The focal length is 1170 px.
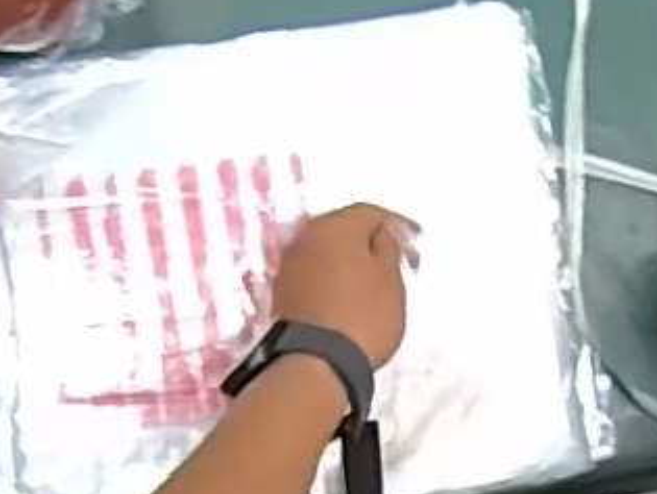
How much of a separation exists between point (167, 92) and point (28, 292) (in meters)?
0.151

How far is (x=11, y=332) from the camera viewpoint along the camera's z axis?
2.350 ft

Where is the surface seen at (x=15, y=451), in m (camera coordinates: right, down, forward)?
(-0.189, 0.123, 0.711)

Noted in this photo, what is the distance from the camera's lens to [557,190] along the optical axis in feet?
2.511

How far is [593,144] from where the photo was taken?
30.32 inches

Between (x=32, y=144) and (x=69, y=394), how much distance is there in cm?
15.4

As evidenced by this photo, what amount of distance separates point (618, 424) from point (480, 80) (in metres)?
0.241

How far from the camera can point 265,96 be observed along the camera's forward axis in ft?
2.437

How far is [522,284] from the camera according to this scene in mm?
761

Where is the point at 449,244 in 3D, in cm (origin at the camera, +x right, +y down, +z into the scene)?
(7.9, -0.1, 76.1)

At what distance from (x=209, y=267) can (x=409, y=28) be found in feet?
0.659

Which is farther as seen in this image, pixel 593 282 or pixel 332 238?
pixel 593 282

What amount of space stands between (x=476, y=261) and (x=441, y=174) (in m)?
0.061

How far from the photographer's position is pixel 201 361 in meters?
0.734

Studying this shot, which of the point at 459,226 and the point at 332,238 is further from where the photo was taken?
the point at 459,226

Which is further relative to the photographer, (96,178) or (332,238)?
(96,178)

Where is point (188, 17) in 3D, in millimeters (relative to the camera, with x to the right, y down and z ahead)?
(-88, -145, 744)

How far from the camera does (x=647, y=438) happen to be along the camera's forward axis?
29.99 inches

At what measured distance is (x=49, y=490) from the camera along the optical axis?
2.321ft

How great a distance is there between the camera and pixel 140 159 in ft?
2.422

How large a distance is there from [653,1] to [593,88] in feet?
0.250
